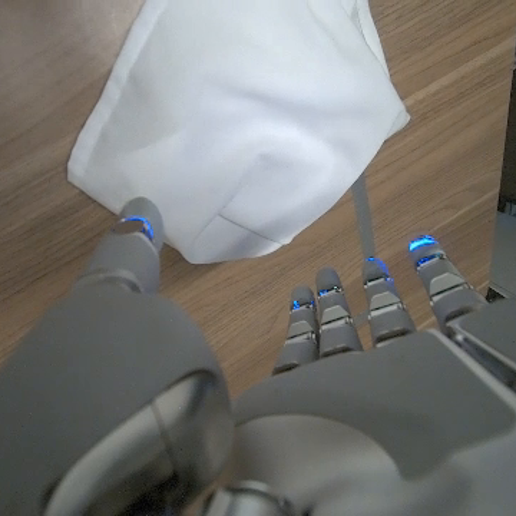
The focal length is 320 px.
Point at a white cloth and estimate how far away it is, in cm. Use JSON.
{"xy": [245, 116], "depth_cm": 24.1}
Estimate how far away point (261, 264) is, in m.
0.357
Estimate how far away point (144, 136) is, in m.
0.234
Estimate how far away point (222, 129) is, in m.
0.240
